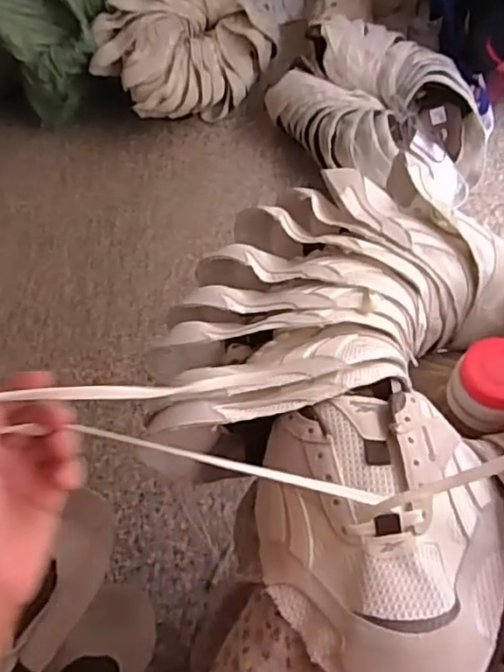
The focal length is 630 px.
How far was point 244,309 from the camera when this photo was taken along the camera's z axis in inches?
20.37

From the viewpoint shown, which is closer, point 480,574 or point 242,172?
point 480,574

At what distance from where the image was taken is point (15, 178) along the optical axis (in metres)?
1.301

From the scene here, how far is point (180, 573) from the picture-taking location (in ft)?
2.687

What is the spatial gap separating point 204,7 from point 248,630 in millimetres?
1283

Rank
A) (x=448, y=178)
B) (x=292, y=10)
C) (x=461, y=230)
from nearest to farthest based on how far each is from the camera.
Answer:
(x=461, y=230)
(x=448, y=178)
(x=292, y=10)

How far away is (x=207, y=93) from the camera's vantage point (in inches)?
49.23

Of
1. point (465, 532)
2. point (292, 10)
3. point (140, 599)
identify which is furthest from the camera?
point (292, 10)

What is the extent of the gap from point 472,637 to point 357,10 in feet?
4.510

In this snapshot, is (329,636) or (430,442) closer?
(329,636)

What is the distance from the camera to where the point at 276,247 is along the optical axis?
0.641 metres

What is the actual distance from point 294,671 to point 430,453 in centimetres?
15.7

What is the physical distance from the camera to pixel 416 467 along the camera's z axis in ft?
1.322

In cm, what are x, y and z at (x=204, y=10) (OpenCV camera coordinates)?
(-10.1, -69.4, 132.4)

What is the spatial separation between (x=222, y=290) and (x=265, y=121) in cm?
89.9

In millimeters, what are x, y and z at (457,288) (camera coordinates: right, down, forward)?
(187, -44, 569)

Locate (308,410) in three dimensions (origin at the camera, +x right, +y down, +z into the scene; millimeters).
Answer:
(40, 52, 443)

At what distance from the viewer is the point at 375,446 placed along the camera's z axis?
41.8 cm

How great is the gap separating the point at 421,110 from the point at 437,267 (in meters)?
0.730

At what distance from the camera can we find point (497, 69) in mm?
1282

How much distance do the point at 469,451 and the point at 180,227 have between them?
83.9cm

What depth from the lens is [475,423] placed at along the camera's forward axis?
0.499 meters

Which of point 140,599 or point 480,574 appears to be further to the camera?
point 140,599
